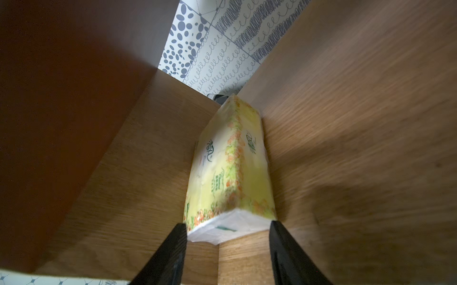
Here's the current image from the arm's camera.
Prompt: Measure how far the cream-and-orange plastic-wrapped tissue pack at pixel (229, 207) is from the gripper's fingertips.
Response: 1.4 centimeters from the fingertips.

